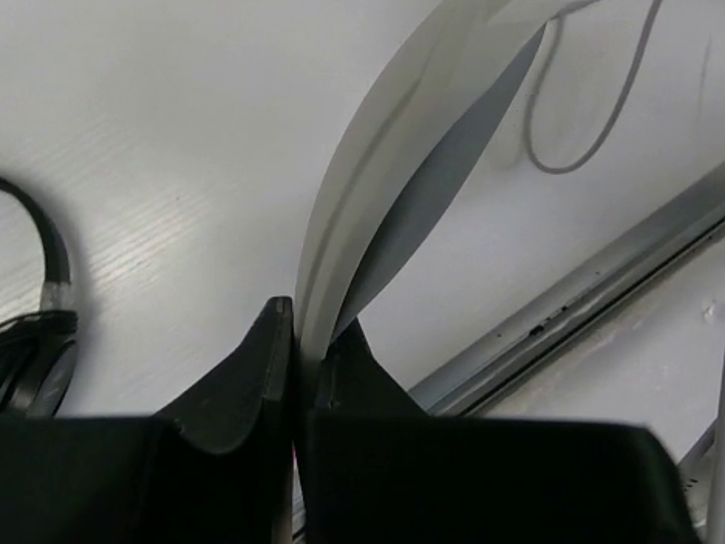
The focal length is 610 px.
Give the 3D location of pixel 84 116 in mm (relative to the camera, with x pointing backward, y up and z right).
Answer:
(-356, 94, -168)

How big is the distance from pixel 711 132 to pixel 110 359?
456mm

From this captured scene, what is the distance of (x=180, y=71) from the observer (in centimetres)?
36.8

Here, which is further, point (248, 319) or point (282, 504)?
point (248, 319)

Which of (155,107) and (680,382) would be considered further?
(680,382)

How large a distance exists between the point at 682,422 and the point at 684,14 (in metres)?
0.302

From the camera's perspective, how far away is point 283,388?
0.096 metres

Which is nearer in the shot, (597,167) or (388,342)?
(388,342)

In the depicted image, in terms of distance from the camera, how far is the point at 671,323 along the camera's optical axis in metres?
0.450

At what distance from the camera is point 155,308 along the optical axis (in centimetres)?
37.2

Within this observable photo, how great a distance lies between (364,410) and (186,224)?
1.027 ft

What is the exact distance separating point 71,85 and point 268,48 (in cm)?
12.2

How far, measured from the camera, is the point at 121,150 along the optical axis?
36.2 centimetres

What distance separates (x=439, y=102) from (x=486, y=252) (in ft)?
1.097

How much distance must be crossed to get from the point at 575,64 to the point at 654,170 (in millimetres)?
99

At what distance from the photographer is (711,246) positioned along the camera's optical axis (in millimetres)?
456

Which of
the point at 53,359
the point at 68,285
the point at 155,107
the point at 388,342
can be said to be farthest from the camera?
the point at 388,342

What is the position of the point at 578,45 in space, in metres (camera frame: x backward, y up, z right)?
(-0.431, 0.162, 0.154)

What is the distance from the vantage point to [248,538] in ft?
0.203

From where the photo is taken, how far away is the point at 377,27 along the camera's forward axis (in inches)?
15.60

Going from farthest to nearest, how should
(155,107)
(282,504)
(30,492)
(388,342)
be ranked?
(388,342), (155,107), (282,504), (30,492)

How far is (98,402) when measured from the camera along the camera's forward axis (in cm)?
36.7

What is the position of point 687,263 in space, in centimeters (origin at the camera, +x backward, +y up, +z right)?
(-45.2, 0.6, 23.8)
